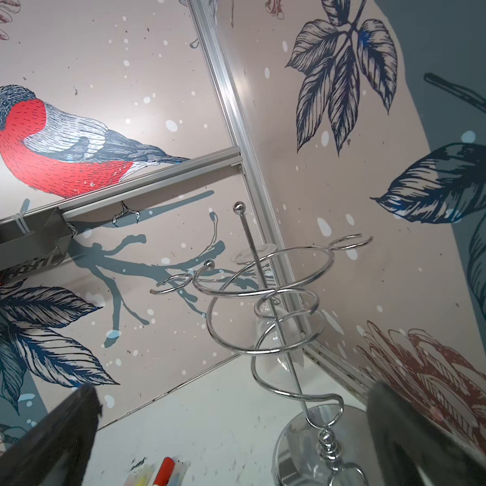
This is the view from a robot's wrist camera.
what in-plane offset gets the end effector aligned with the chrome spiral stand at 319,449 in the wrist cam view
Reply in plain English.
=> Approximately 4.0 inches right and 10.3 inches down.
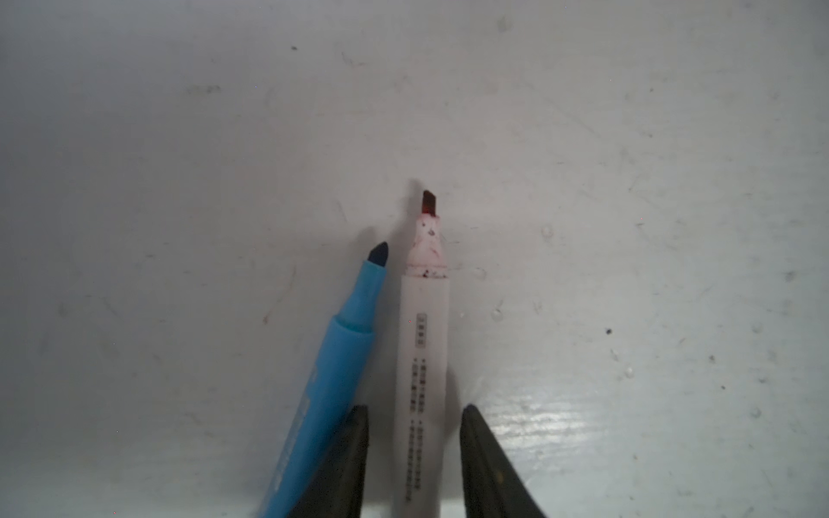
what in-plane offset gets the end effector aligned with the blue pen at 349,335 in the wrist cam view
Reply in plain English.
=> Approximately 0.7 inches left and 1.1 inches up.
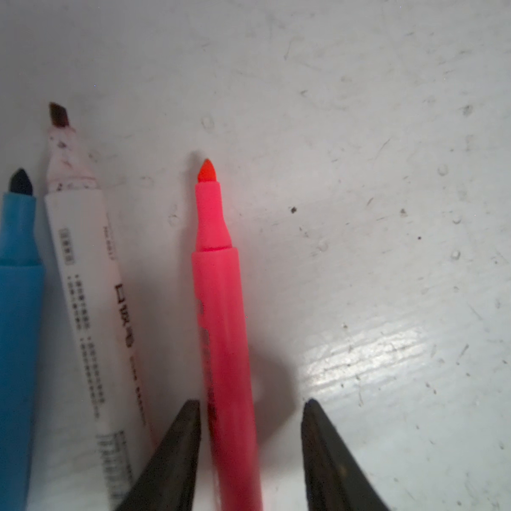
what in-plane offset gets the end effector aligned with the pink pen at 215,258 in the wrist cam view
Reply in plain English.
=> Approximately 0.4 inches left and 1.8 inches up.
